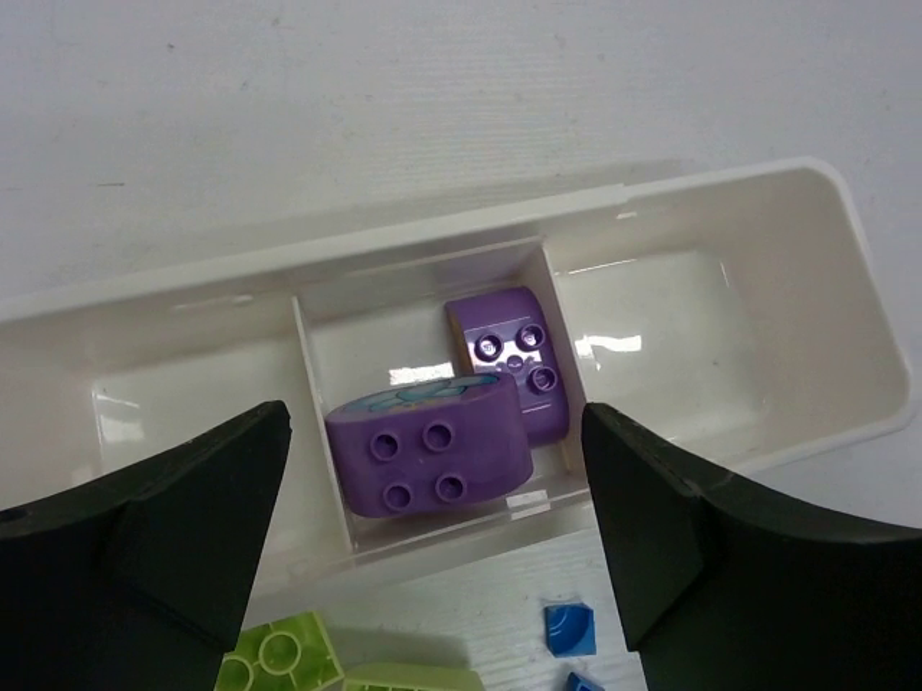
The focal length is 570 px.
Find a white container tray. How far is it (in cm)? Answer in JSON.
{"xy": [712, 305], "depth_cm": 24.8}
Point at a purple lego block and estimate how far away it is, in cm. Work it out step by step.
Position in the image: (434, 445)
Edges: (336, 465), (523, 428)
Apparent size = sqrt((523 - 336)**2 + (465 - 428)**2) = 191 px
Real size ~ 5.9 cm
Depth = focal length * real size / apparent size = 570 * 5.9 / 191 = 17.6 cm
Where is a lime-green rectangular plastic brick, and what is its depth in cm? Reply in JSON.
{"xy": [280, 655], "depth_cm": 18.1}
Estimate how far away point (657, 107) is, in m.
0.264
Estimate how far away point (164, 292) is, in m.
0.158
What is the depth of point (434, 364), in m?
0.223
